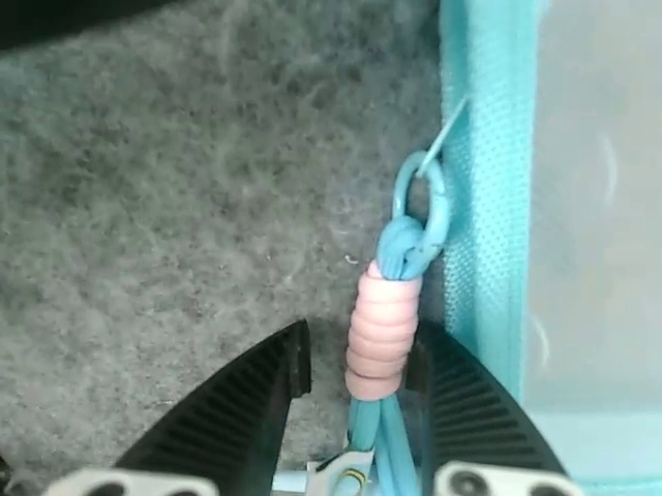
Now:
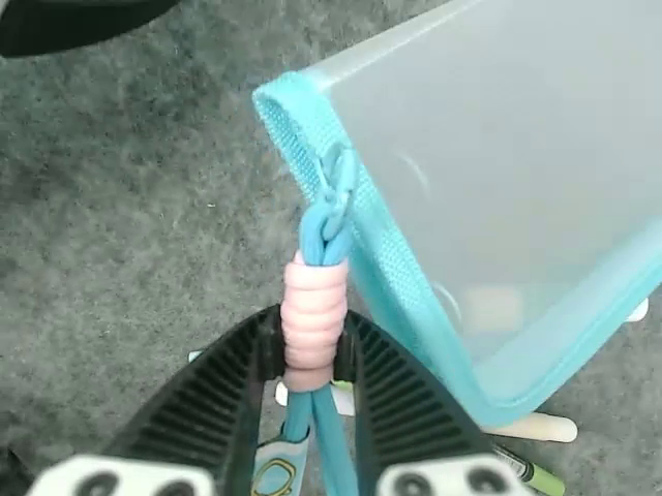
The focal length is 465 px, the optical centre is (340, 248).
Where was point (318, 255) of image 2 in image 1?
moved
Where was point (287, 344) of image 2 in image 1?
moved
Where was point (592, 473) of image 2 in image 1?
out of view
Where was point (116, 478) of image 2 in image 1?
on the gripper
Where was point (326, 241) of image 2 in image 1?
moved
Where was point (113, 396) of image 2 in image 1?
hidden
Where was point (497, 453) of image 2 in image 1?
on the gripper
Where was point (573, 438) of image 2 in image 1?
out of view
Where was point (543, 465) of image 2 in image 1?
out of view
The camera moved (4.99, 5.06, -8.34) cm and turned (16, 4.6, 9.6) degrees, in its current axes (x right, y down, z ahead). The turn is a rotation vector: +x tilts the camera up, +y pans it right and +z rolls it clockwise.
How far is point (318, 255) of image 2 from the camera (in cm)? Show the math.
In image 1: it moved, so can't triangulate
Depth by eye ≈ 12.3 cm
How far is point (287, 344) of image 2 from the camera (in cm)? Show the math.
In image 1: it moved, so can't triangulate
Depth by eye ≈ 12.4 cm
